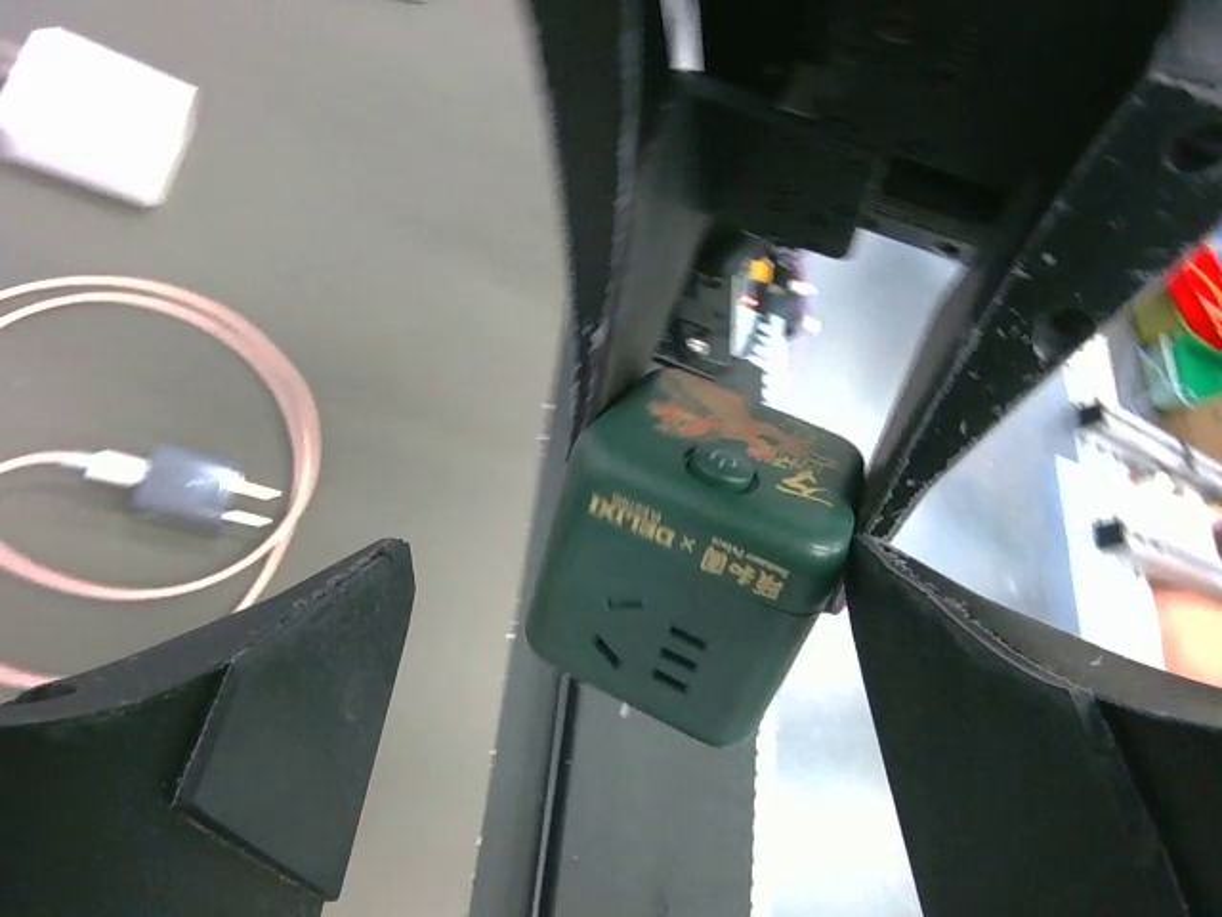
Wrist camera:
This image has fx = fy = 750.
(1) Measure the straight-line distance from the plug at pixel (x=191, y=488) to the cube at pixel (x=697, y=564). I need it in inches. Roughly is fine.
Solution: 9
(2) How much is the width of the cube (inches)? Roughly is fine.
Solution: 2
(3) Hey, which is nearer the camera, the cube or the plug?
Solution: cube
